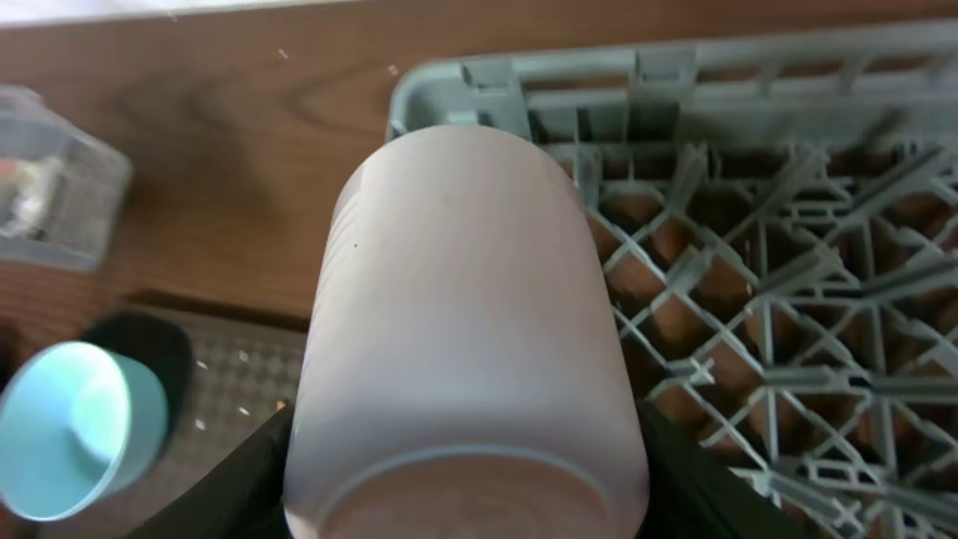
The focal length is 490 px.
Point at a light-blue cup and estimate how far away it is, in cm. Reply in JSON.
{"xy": [84, 397], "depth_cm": 38.9}
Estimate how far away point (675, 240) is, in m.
0.312
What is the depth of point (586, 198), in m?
0.300
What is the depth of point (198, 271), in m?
0.403
